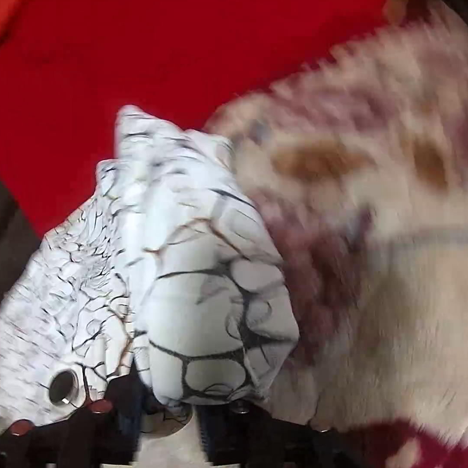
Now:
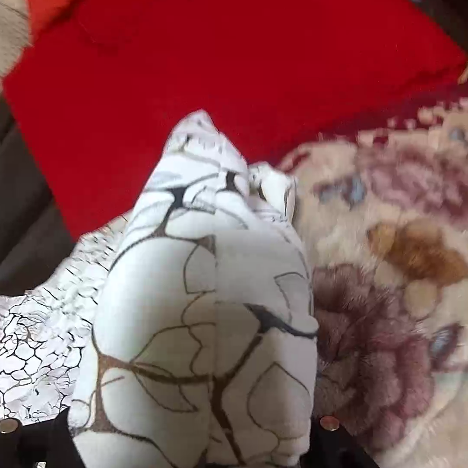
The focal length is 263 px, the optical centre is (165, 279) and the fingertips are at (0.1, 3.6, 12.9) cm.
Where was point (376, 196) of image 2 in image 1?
[278, 131]
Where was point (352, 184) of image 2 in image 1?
[258, 126]
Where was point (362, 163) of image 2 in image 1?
[268, 108]
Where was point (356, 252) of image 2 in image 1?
[266, 179]
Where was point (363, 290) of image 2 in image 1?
[274, 208]
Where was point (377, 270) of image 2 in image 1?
[284, 188]
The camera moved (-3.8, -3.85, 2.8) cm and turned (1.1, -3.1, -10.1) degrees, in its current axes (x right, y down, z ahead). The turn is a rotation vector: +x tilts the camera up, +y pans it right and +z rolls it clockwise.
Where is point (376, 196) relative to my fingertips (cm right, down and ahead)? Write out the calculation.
Match in image 1: (278, 131)
Lens distortion: too large to triangulate
Estimated depth ≈ 15.4 cm
Right of the camera ≈ 17.1 cm
Down from the camera ≈ -6.7 cm
From the fingertips = (right, down, depth) - fingertips = (17.1, -6.7, 15.4) - (0.1, 3.6, 12.9) = (17.0, -10.3, 2.5) cm
If I closed now, would that point be between the fingertips? no
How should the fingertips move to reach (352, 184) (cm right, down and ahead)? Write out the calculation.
Match in image 1: (258, 126)
Lens distortion: too large to triangulate
Estimated depth ≈ 17.5 cm
Right of the camera ≈ 16.3 cm
Down from the camera ≈ -8.2 cm
From the fingertips = (right, down, depth) - fingertips = (16.3, -8.2, 17.5) - (0.1, 3.6, 12.9) = (16.2, -11.8, 4.6) cm
If I closed now, would that point be between the fingertips? no
